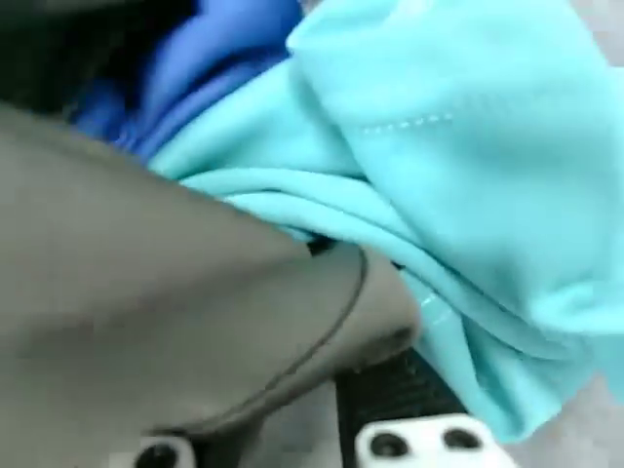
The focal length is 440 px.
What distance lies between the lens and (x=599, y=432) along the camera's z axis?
13.6 cm

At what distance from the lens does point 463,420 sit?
0.08 metres

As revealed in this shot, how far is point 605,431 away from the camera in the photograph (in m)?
0.14

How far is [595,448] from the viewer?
0.14m

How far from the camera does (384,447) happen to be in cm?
7.5

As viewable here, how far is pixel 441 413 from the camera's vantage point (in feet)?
0.27

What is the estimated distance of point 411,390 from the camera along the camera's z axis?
90 mm

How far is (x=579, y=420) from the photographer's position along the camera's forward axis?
0.14 metres
